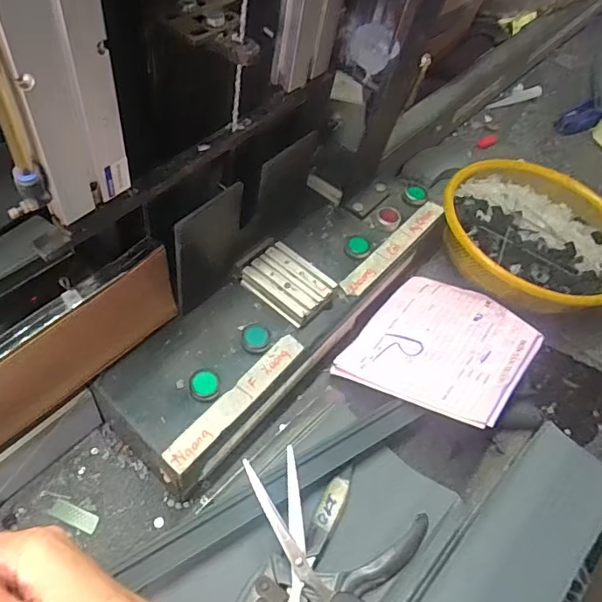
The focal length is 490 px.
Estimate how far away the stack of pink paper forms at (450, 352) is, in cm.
54.3
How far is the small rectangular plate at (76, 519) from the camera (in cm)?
45.7
